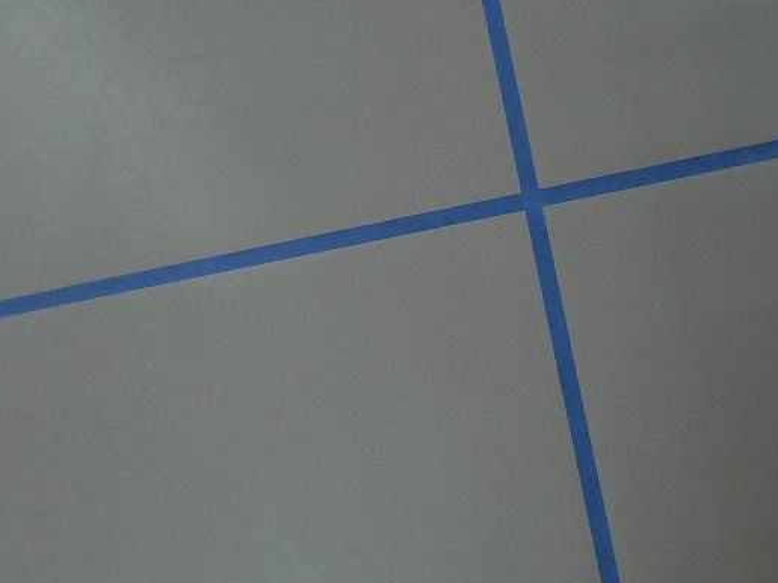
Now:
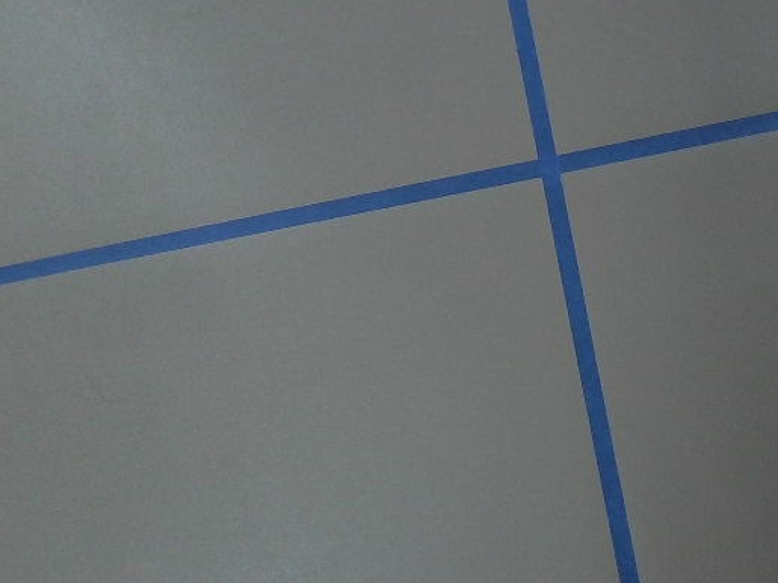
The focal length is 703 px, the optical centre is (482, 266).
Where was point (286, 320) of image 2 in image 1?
[279, 350]
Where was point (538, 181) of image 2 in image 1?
[521, 214]
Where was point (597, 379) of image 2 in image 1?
[580, 405]
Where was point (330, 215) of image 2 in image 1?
[321, 248]
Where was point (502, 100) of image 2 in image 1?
[486, 136]
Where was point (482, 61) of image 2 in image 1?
[467, 99]
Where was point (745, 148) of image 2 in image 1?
[719, 181]
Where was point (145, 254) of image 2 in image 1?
[144, 287]
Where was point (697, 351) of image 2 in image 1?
[676, 376]
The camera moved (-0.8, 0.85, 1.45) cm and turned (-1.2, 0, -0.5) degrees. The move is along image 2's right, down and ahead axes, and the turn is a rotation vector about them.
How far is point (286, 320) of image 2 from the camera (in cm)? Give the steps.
Same point in image 1: (279, 350)
Lens distortion: small
Without the rotation = (279, 350) rotated by (1.2, 0, 0.5) degrees = (279, 333)
Disparity in y = 333 − 320 = 13 px
Pixels from centre = 333 − 266 = 67 px
Depth = (focal length × move down − pixels from centre × move ahead) ÷ disparity = (703 × 0.85 − 67 × 1.45) ÷ 13 = (597.55 − 97.15) ÷ 13 = 500.4 ÷ 13 = 38.5 cm
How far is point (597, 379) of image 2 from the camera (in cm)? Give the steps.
Same point in image 1: (580, 405)
Lens distortion: small
Without the rotation = (580, 405) rotated by (1.2, 0, 0.5) degrees = (578, 391)
Disparity in x = 578 − 597 = -19 px
Pixels from centre = 578 − 482 = 96 px
Depth = (focal length × move right − pixels from centre × move ahead) ÷ disparity = (703 × (-0.8) − 96 × 1.45) ÷ (-19) = (-562.4 − 139.2) ÷ (-19) = -701.6 ÷ (-19) = 36.9 cm
